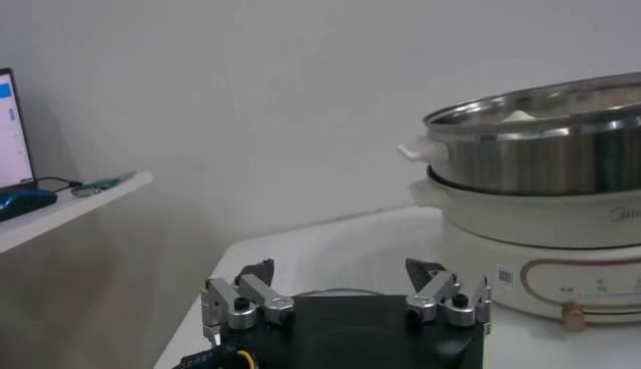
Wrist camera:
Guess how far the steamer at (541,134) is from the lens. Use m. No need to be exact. 0.29 meters
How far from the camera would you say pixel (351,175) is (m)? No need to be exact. 0.74 meters
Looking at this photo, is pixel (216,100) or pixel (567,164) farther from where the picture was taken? pixel (216,100)
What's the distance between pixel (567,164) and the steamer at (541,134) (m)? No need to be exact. 0.03 meters
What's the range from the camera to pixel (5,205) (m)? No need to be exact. 0.44 meters
